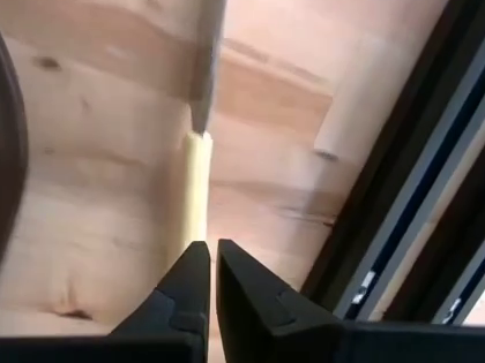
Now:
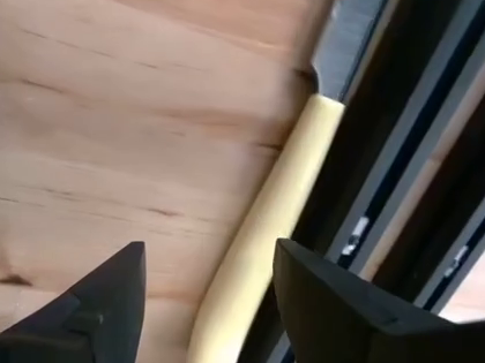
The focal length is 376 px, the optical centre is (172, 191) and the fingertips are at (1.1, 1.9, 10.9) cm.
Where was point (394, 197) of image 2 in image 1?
[397, 253]
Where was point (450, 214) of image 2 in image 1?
[445, 270]
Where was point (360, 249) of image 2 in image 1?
[368, 299]
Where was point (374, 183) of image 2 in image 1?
[380, 243]
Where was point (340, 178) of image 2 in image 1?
[351, 237]
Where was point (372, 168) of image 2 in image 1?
[379, 230]
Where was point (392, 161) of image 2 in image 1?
[395, 223]
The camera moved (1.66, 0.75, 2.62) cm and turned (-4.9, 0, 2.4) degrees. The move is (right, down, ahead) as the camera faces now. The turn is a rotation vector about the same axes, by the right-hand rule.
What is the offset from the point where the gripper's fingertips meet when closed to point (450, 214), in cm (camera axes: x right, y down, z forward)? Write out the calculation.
Same point in image 1: (445, 270)
Lens distortion: small
Without the rotation = (445, 270) rotated by (4.9, 0, -2.4) degrees = (444, 226)
Disparity in y = 226 - 214 = 12 px
Pixels from centre = 226 - 191 = 35 px
Depth = (focal length * move down - pixels from centre * move ahead) / disparity = (376 * 0.75 - 35 * 2.62) / 12 = (282 - 91.7) / 12 = 190.3 / 12 = 15.9 cm
Right of the camera ≈ 12.0 cm
Down from the camera ≈ 1.0 cm
Offset = (right, down, depth) - fingertips = (12.0, 1.0, 15.9) - (1.1, 1.9, 10.9) = (10.9, -0.9, 5.0) cm
Is that point where the fingertips would close? no
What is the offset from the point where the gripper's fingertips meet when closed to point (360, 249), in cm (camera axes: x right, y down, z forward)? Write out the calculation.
Same point in image 1: (368, 299)
Lens distortion: small
Without the rotation = (368, 299) rotated by (4.9, 0, -2.4) degrees = (368, 257)
Disparity in x = 368 - 360 = 8 px, too small to triangulate
Depth by eye ≈ 13.1 cm
Right of the camera = (x - centre x) * depth / focal length = (360 - 172) * 13.1 / 376 = 6.5 cm
Down from the camera = (y - centre y) * depth / focal length = (249 - 191) * 13.1 / 376 = 2.0 cm
Offset = (right, down, depth) - fingertips = (6.5, 2.0, 13.1) - (1.1, 1.9, 10.9) = (5.4, 0.1, 2.2) cm
Is that point where the fingertips would close? no
